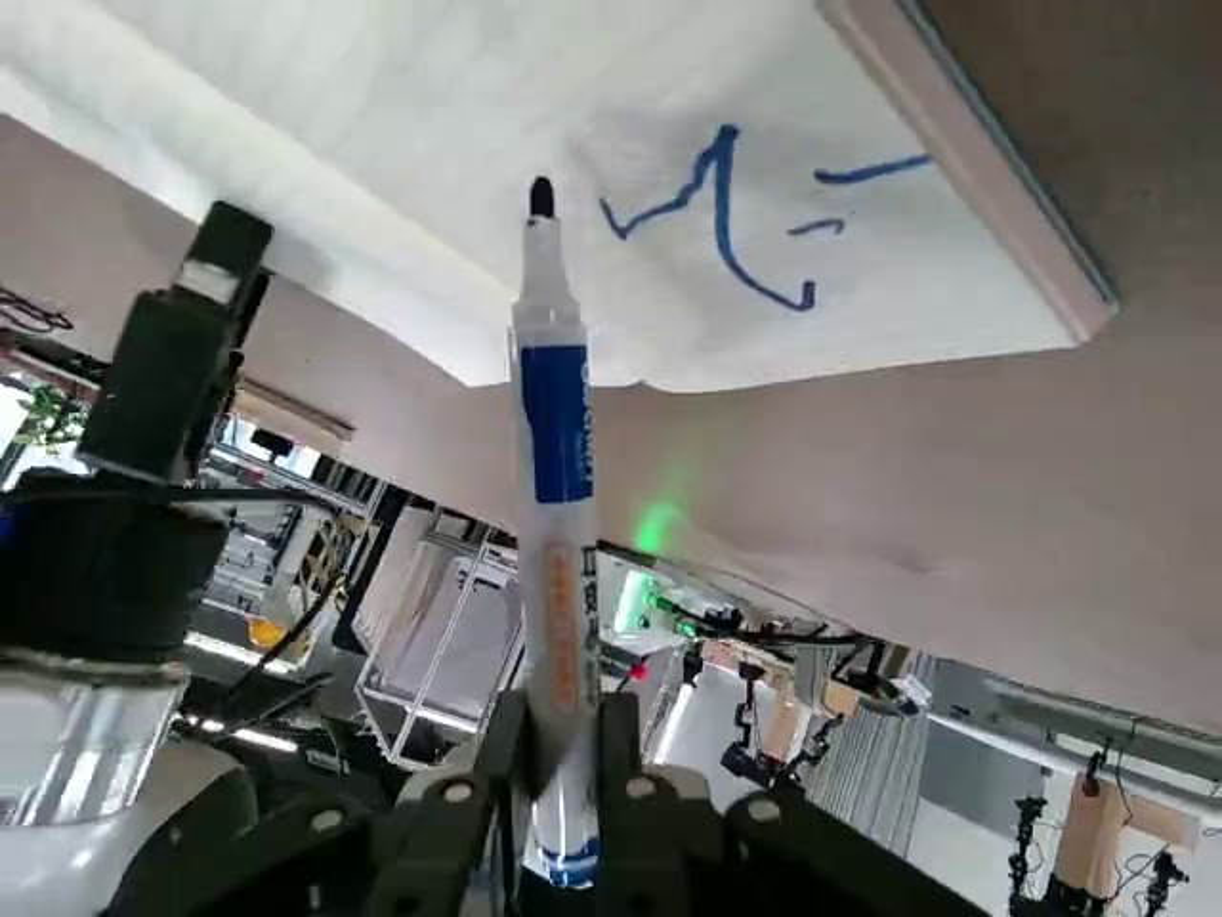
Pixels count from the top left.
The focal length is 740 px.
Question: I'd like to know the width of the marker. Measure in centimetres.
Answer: 1.4

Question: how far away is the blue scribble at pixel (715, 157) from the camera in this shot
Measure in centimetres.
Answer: 12.8

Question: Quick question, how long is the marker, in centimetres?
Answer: 12.6

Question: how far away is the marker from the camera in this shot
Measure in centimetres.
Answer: 12.2

